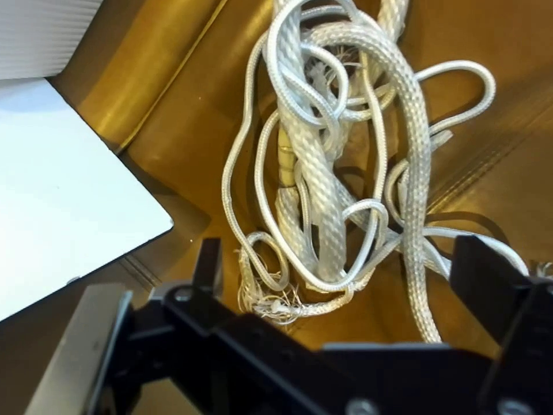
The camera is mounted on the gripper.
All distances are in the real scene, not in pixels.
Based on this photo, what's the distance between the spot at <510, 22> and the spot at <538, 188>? I get 11.5 centimeters.
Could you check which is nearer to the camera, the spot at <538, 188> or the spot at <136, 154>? Looks like the spot at <538, 188>.
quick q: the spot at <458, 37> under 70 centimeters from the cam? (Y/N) Y
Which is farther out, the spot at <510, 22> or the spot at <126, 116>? The spot at <126, 116> is further away.
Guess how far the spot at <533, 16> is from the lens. Somewhere near 28.7 centimeters.
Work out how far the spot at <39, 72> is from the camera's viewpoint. 33.9 centimeters, roughly.
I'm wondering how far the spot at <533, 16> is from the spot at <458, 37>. About 4.7 centimeters, straight-line.
